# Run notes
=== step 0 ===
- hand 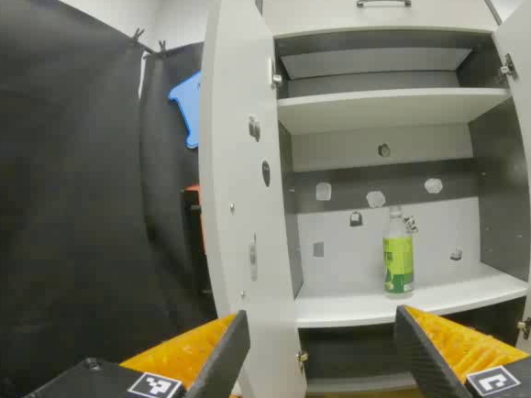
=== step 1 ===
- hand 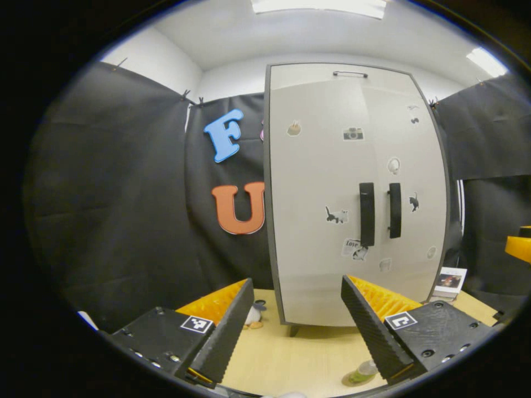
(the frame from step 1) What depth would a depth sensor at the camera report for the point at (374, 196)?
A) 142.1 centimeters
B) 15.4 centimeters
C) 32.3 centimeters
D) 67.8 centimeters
C
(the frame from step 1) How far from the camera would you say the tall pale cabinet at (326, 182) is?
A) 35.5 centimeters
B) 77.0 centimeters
A
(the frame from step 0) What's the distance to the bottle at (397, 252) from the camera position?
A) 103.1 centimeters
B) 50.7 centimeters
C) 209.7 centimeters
B
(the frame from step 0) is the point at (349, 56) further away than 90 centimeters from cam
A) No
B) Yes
A
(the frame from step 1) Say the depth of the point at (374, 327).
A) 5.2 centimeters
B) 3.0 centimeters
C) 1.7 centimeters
A
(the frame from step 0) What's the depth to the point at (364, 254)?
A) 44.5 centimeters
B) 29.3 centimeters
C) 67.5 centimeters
C
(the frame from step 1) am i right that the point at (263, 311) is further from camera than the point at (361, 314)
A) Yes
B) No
A
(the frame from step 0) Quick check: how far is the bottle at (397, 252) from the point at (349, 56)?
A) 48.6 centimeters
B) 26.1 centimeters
A
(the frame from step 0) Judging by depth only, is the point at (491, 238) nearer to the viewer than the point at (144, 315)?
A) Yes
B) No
A
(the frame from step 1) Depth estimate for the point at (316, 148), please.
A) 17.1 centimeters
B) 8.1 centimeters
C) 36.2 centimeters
C
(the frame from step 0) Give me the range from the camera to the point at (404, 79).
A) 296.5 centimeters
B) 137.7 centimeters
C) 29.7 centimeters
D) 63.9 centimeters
D
